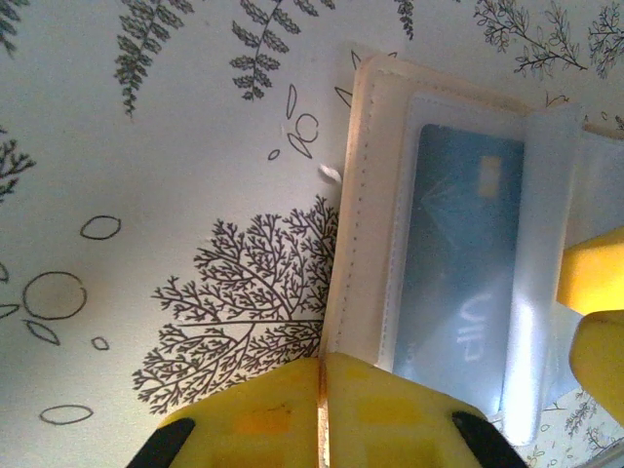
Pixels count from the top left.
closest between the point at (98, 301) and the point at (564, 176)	The point at (98, 301)
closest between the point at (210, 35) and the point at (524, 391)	The point at (210, 35)
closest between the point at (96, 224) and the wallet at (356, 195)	The point at (96, 224)
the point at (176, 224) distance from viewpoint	73 millimetres
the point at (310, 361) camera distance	86 millimetres
